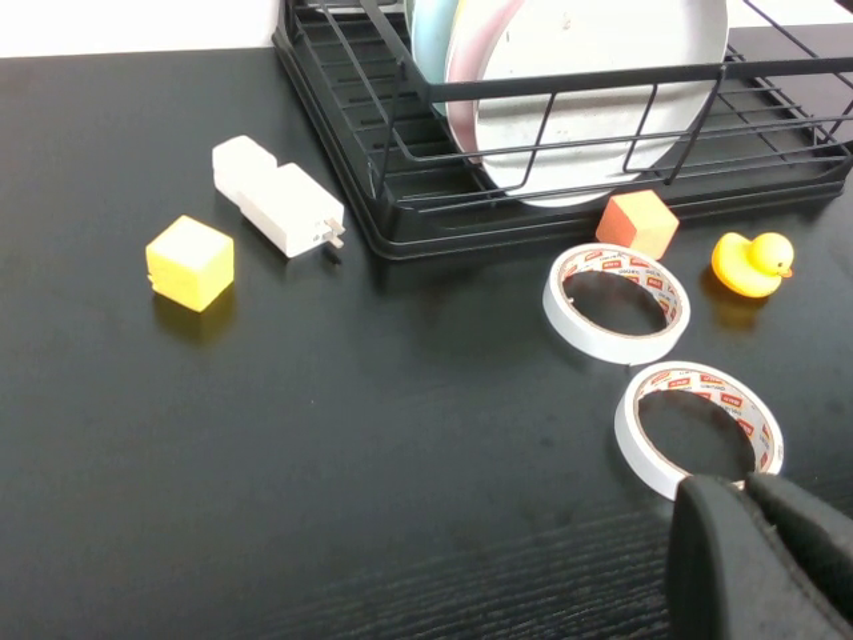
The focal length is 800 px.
Looking from the camera, where would a wedge on the toy duck stop it from drifting sideways into the tape roll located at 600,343, right or left?
Answer:
Left.
Would a photo of the tape roll taken from the same distance as one of the orange cube located at 637,223 show it larger?
Answer:
Yes.
If the camera image is displayed rotated a half-turn, which side, right or left, would the toy duck be on relative to the tape roll?
Answer:
Left.
Within the frame, could more equal-width items be lined up side by side to the left of the yellow cube located at 191,256 than to its right?
Answer:
No.
If you moved each item into the custom-cut foam slot meant for the other, which would drop in easily, the tape roll or the orange cube located at 637,223?
Answer:
The orange cube.
If x increases rightward in the image, is the image x of the yellow cube located at 191,256 minus the image x of the orange cube located at 637,223 negative or positive?
Answer:
Negative.
